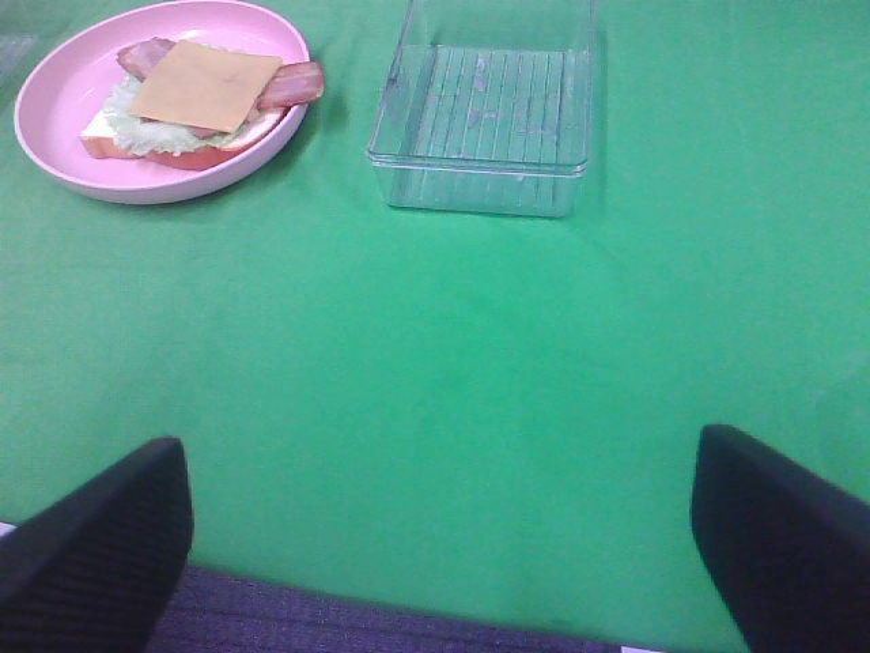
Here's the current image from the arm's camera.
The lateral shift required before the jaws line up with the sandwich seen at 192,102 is 15cm to the left.
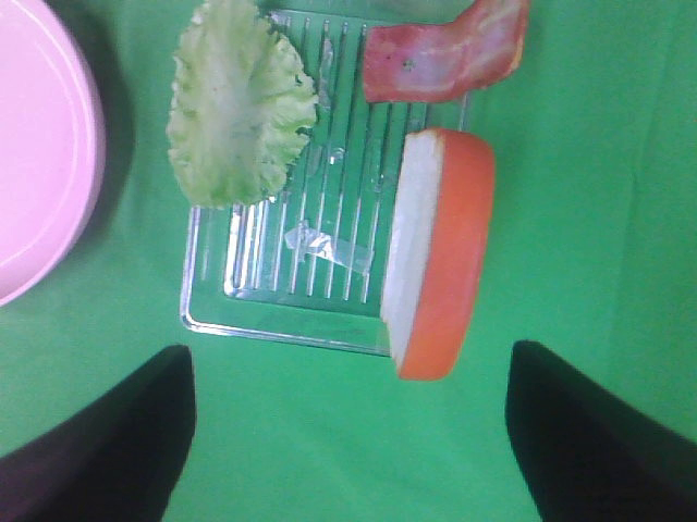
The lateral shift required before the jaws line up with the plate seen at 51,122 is 16cm to the left.
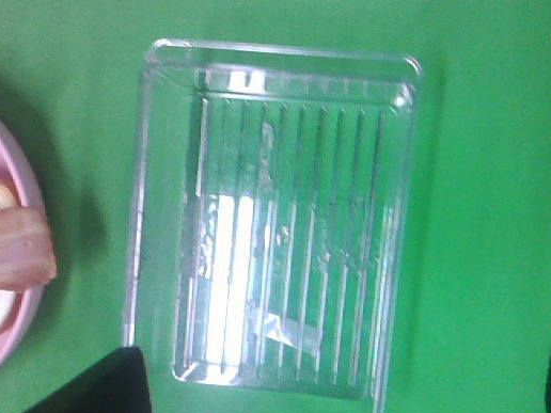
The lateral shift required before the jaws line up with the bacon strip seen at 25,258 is 16cm to the left.
